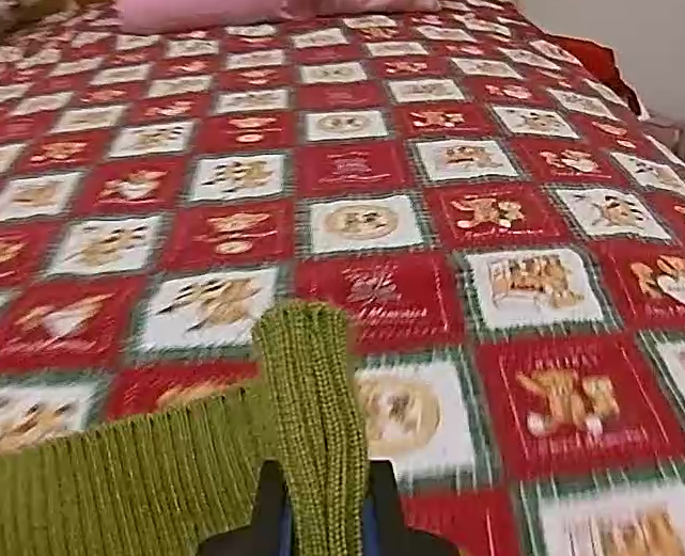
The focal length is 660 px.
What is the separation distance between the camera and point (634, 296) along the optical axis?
0.380 m

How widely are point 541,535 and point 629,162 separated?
0.436 meters

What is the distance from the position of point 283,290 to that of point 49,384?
149 mm

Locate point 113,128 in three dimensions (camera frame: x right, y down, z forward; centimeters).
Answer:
(-24.2, -16.2, 66.0)

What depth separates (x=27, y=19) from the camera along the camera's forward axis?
135.6 centimetres

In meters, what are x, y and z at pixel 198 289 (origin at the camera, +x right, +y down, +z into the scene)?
(-0.089, 0.007, 0.402)

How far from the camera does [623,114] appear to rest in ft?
2.419

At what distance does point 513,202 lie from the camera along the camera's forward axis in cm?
48.2

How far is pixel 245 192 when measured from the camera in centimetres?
52.3

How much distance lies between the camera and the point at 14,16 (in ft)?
4.236

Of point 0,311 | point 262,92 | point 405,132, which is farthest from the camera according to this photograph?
point 262,92

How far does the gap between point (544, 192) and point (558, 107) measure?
0.248 m

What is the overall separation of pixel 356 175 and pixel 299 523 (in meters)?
0.454

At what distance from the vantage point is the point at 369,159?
1.837ft

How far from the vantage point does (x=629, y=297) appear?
38.0 cm

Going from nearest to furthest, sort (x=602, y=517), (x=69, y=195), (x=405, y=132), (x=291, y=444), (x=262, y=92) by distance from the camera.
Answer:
(x=291, y=444) → (x=602, y=517) → (x=69, y=195) → (x=405, y=132) → (x=262, y=92)

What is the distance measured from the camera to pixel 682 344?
344mm

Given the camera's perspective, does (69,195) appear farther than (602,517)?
Yes

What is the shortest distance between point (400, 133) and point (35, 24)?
115.0 centimetres

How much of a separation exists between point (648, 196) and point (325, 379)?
478mm

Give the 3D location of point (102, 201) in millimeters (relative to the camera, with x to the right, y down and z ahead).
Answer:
(-200, -66, 522)

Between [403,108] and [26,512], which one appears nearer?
[26,512]
